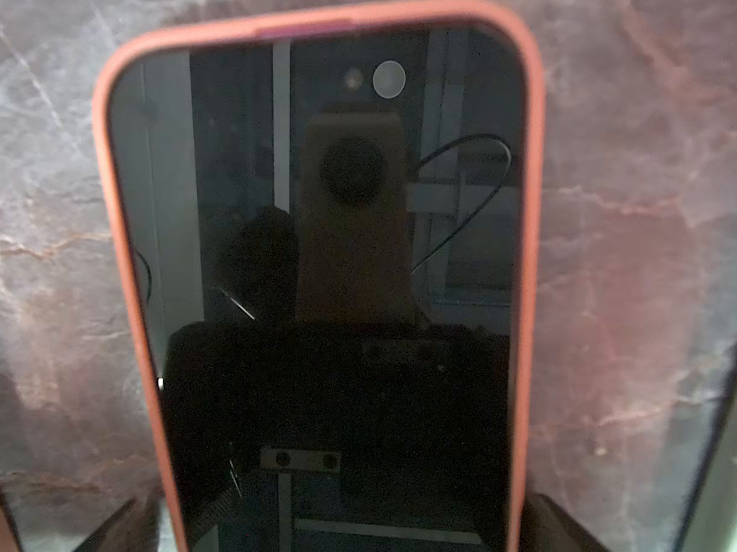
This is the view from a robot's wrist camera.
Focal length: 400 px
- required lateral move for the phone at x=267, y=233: Left
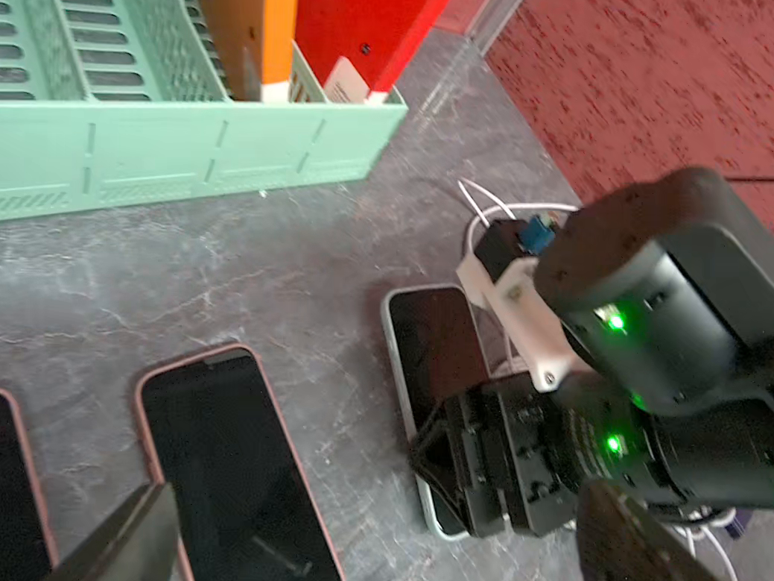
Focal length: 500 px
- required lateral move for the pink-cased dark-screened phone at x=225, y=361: Left
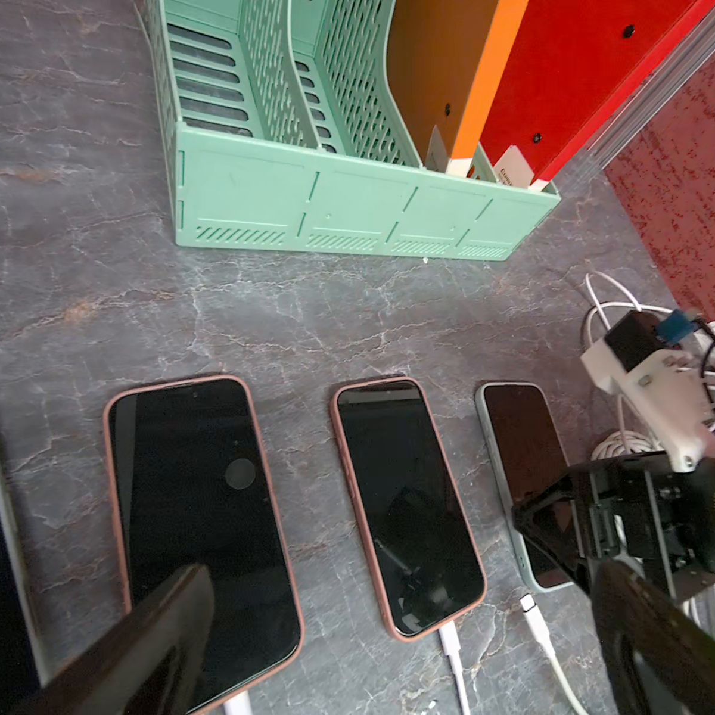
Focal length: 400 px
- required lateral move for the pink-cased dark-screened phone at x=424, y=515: Right
